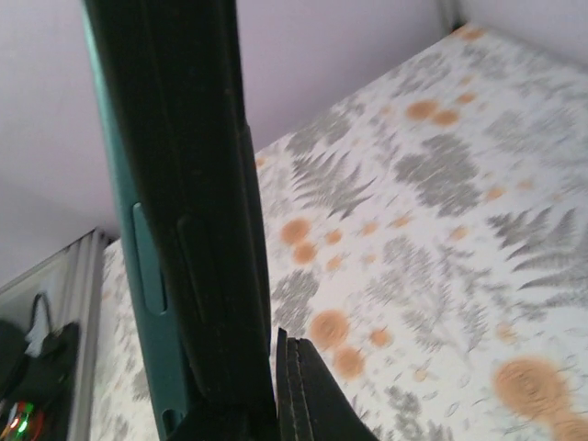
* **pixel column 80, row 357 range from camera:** 52 centimetres
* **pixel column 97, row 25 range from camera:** 3 centimetres
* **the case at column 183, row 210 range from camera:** 4 centimetres
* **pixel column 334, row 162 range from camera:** 56 centimetres
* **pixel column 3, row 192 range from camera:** 63 centimetres
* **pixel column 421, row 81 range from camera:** 59 centimetres
